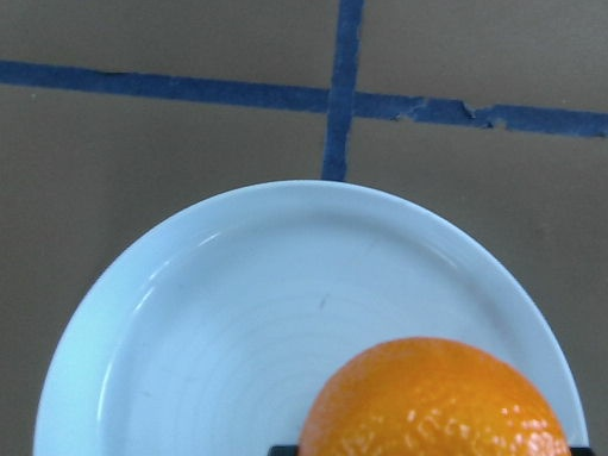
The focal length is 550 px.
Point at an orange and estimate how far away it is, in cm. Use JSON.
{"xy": [419, 395], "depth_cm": 13.8}
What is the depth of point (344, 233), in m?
0.198
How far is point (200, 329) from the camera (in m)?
0.205
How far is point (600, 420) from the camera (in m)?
0.195
